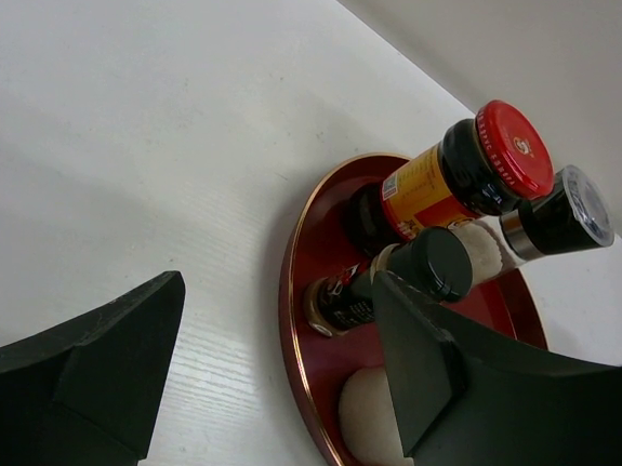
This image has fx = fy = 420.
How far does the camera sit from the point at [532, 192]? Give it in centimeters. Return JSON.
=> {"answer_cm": 24.9}
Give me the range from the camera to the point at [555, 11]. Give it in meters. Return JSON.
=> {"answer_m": 0.490}
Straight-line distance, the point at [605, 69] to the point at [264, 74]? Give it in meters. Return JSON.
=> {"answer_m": 0.452}
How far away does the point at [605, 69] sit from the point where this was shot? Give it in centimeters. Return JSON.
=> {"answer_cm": 54.0}
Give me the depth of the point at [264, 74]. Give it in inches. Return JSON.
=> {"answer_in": 13.9}
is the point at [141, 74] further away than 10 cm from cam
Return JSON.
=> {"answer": true}
